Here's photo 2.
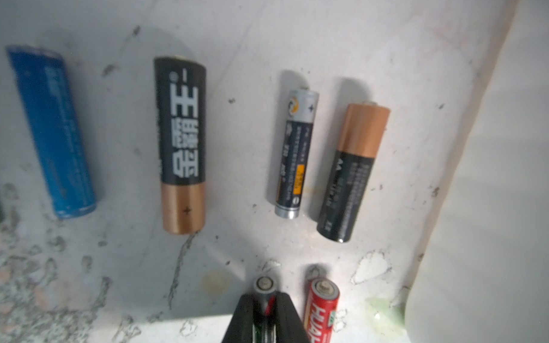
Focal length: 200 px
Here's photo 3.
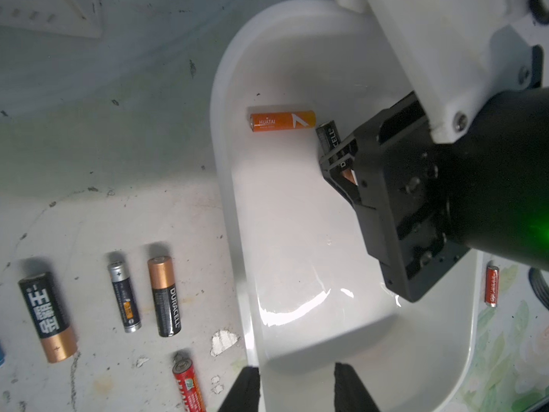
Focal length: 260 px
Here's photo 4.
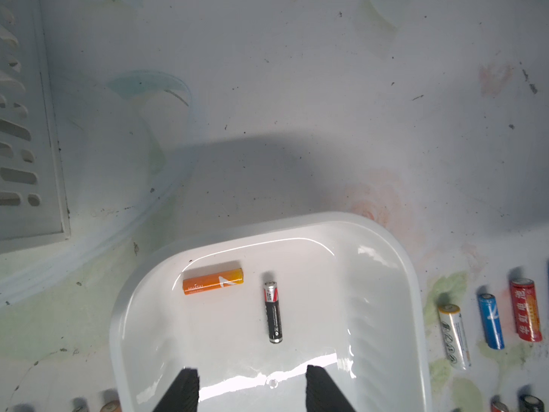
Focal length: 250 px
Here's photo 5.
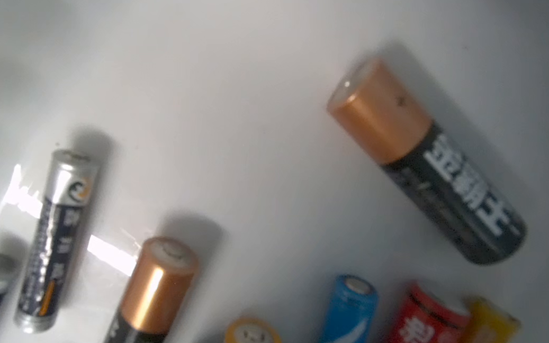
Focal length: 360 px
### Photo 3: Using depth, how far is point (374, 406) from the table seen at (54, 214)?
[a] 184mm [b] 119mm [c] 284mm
[a] 184mm

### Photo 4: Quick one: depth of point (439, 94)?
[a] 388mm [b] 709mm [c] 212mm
[c] 212mm

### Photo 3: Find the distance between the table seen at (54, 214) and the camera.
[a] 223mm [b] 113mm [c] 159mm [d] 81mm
[c] 159mm

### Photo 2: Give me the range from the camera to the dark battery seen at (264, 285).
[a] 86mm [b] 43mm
[a] 86mm

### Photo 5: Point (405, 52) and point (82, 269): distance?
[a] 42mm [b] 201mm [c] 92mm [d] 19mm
[c] 92mm

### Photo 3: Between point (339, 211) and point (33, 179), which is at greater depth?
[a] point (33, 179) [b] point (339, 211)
[b] point (339, 211)

